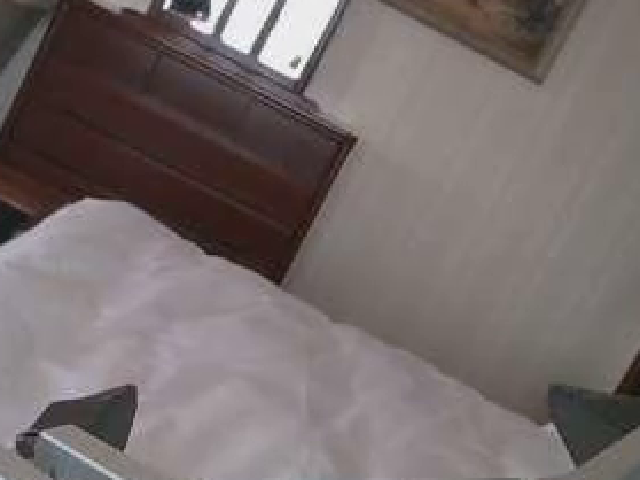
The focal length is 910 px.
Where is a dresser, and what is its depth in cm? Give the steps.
Location: (125, 113)
Edges: (33, 65), (322, 201)
Span in the image = sqrt((322 - 33)**2 + (201 - 65)**2) = 319 px
True span ~ 115.1 cm
Depth = focal length * true span / span in the image = 910 * 115.1 / 319 = 328.3 cm
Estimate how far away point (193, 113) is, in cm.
327.4
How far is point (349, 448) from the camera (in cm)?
119.3
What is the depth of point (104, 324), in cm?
120.1
